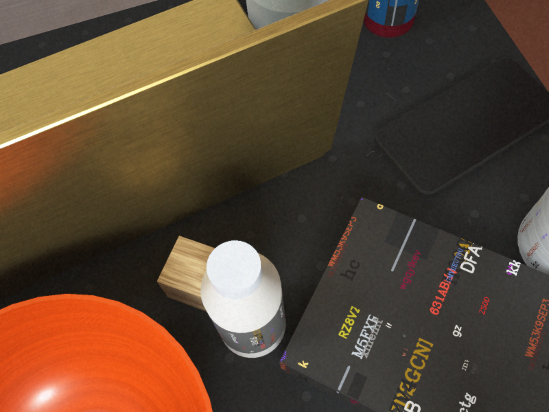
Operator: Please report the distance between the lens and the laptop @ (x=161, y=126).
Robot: about 321 millimetres
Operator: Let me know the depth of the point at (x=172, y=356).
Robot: about 362 millimetres
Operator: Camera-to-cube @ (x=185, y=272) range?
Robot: about 408 millimetres
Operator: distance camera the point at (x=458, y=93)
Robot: about 499 millimetres
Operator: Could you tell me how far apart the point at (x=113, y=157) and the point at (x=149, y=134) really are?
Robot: about 25 millimetres
